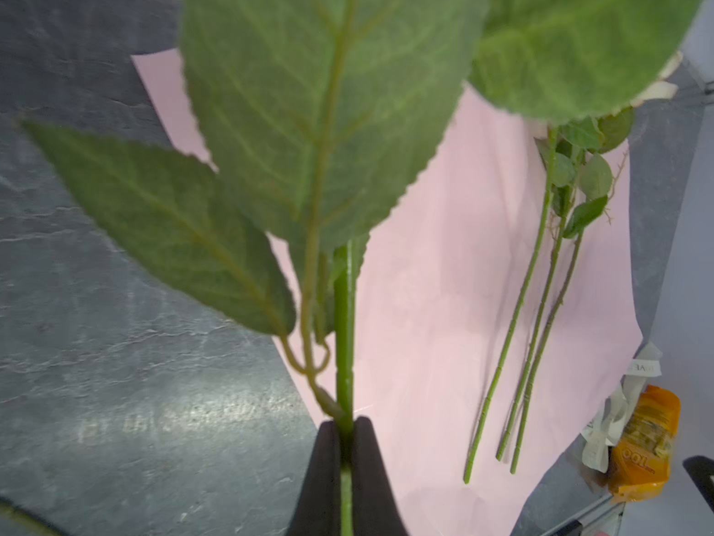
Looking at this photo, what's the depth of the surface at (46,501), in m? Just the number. 0.161
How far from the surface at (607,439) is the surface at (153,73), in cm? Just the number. 72.8
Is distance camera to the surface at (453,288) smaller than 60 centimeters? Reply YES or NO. YES
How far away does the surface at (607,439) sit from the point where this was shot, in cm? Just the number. 53.1
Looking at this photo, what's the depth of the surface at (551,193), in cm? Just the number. 34.8
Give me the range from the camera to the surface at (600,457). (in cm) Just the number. 52.2
